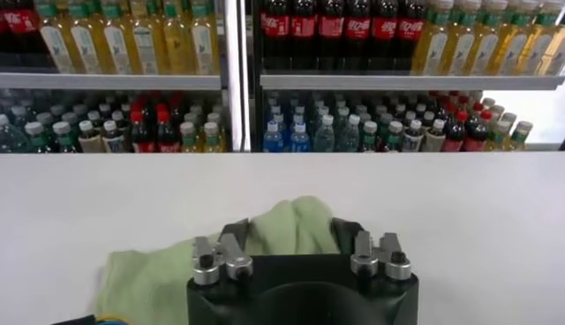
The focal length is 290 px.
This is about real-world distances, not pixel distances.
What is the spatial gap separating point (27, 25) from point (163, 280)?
831mm

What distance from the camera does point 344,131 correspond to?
878mm

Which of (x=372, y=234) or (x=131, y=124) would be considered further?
(x=131, y=124)

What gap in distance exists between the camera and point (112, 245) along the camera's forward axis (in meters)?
0.209

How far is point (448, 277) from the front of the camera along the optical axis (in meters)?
0.197

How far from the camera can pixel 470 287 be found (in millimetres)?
192

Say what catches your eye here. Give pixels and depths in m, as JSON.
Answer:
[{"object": "shirt", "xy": [142, 275], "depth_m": 0.190}]

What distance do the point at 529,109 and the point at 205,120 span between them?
1.560m

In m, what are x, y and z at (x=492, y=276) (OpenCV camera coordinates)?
(0.141, 0.076, 0.199)

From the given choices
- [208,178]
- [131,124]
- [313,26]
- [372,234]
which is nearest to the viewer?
[372,234]

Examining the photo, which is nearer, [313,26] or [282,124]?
[313,26]

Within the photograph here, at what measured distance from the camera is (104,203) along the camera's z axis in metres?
0.244

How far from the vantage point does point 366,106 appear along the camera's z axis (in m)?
1.035

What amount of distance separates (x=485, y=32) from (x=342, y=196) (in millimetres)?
792

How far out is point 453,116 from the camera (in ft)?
2.944

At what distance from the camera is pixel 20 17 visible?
684 mm

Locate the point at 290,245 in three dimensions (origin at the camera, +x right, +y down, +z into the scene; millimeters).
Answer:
(3, 65, 241)

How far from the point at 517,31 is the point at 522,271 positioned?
0.844 metres
